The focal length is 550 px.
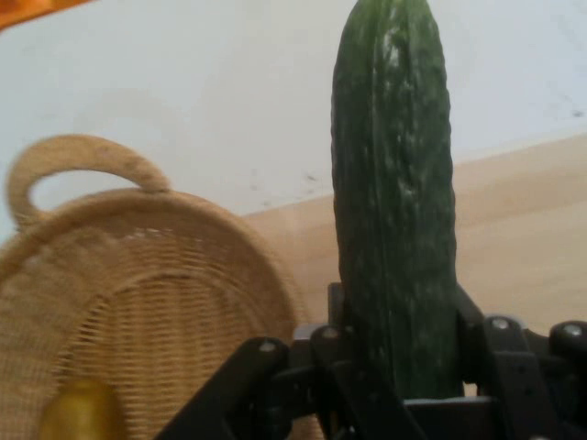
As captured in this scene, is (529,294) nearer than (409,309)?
No

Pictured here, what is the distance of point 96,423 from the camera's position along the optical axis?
1.124 feet

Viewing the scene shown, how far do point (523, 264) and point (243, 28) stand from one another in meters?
0.308

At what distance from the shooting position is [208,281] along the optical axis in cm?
40.2

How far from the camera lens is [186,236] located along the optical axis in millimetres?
391

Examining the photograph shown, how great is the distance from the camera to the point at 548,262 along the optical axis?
1.194 ft

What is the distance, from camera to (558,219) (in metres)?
0.370

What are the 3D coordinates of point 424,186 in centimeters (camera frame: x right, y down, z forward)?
(3.3, -0.8, 14.2)

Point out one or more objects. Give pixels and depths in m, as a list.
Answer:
- basket [138,293]: 0.412 m
- cucumber [393,202]: 0.142 m

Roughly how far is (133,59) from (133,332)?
25.7 cm

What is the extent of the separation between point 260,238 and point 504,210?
17.1 cm

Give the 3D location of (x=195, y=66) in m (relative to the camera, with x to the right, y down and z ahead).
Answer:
(-0.088, -0.137, 0.499)

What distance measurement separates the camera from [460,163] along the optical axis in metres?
0.401

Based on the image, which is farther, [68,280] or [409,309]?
[68,280]

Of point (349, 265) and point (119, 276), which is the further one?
point (119, 276)

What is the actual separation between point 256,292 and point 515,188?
7.54 inches

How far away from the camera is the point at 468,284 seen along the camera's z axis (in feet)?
1.221

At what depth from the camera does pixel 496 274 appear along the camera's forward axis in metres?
0.369
